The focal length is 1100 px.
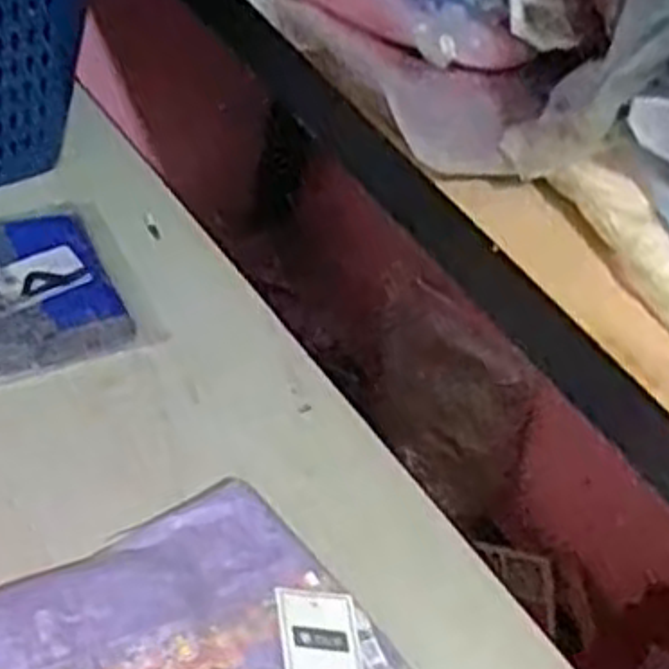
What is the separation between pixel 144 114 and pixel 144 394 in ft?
1.645

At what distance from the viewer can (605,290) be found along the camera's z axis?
0.831 meters

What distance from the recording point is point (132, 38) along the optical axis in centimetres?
116.0

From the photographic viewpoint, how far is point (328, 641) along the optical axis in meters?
0.730

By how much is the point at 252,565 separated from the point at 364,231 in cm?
74.6

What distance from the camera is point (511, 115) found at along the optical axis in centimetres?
87.4

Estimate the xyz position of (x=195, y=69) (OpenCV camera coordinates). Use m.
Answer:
(-0.153, -0.277, 1.228)

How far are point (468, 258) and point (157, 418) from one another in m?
0.582

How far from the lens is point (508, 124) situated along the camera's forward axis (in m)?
0.872

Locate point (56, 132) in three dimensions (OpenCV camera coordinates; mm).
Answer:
(-259, -185, 1038)

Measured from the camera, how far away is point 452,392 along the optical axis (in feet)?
4.923

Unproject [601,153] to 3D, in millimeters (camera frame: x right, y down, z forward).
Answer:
(183, -121, 853)

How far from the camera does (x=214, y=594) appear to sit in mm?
738

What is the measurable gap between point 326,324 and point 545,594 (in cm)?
45.1

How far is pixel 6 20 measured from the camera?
2.987 ft

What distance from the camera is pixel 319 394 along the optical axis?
0.889 meters

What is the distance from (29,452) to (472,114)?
42.1 centimetres
